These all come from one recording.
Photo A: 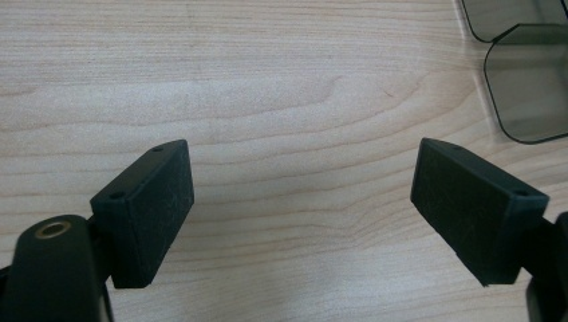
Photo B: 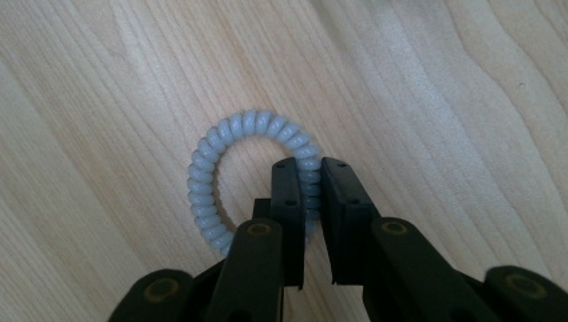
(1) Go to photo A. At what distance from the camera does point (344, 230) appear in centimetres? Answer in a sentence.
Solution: I'd estimate 13.4 cm.
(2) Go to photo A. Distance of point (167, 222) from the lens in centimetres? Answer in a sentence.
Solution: I'd estimate 8.6 cm.
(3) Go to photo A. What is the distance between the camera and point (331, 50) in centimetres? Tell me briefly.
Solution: Estimated at 15.1 cm.
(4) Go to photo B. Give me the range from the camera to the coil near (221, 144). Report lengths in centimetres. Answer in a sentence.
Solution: The coil near (221, 144) sits about 9.5 cm away.
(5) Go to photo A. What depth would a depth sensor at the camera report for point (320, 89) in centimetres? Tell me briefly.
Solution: Roughly 14.5 cm.
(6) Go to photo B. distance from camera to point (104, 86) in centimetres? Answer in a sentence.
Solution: It's 10.5 cm away.
